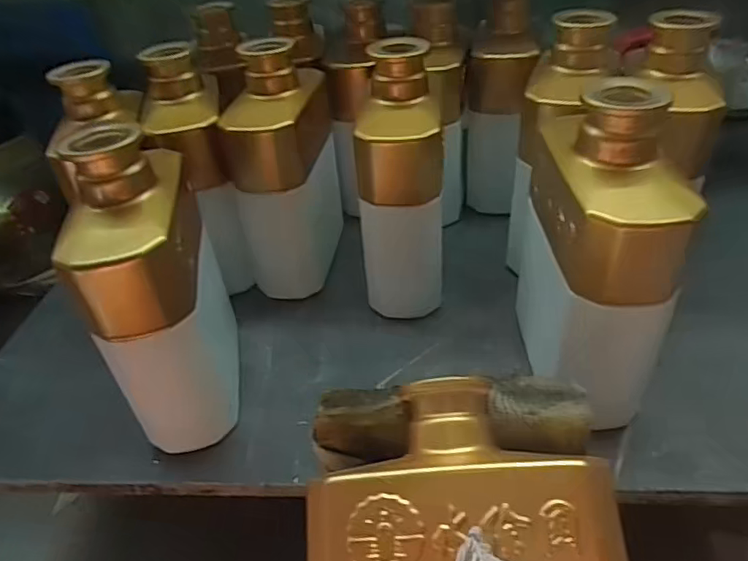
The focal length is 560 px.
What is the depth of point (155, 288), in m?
0.271
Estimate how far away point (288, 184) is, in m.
0.358
